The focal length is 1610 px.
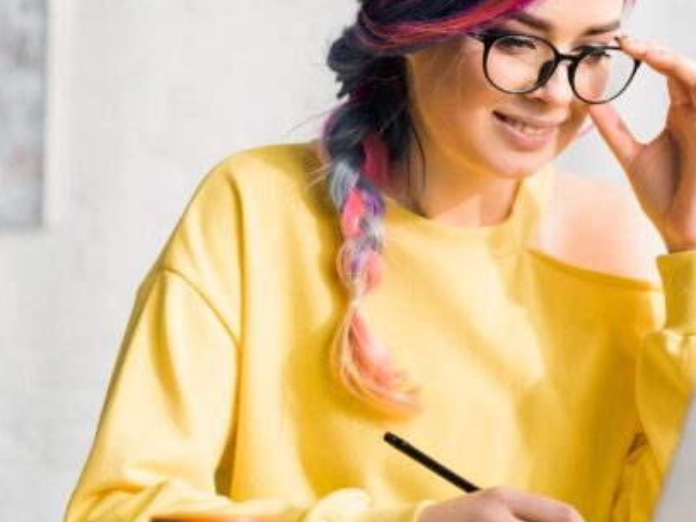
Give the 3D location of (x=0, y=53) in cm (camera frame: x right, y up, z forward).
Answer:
(-73, 43, 336)

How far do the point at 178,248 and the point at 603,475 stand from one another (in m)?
0.45

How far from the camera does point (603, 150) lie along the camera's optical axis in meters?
2.88

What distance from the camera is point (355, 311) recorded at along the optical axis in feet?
4.82

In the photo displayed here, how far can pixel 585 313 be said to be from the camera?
1.53 m

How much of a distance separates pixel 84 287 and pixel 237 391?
1.83 m

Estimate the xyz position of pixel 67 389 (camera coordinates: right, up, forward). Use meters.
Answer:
(-0.57, -0.26, 3.28)

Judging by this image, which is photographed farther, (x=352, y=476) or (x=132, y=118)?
(x=132, y=118)

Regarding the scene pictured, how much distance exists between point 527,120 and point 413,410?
281 mm

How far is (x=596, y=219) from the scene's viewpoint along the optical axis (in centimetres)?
160

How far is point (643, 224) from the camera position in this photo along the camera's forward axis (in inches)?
63.0

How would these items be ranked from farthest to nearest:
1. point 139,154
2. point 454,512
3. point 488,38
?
point 139,154
point 488,38
point 454,512

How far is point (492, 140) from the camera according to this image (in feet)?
4.69

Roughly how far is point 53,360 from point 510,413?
1.95 meters

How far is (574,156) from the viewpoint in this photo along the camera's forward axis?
9.47 ft

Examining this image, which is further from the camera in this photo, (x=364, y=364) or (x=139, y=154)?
(x=139, y=154)

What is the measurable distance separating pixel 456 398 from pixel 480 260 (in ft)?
0.46

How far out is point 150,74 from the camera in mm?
3242

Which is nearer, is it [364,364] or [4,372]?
[364,364]

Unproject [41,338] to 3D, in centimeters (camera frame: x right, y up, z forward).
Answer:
(-63, -16, 330)

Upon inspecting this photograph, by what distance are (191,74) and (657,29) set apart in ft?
3.06

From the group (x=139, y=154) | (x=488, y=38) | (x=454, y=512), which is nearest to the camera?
(x=454, y=512)

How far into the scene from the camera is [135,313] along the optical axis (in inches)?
57.3
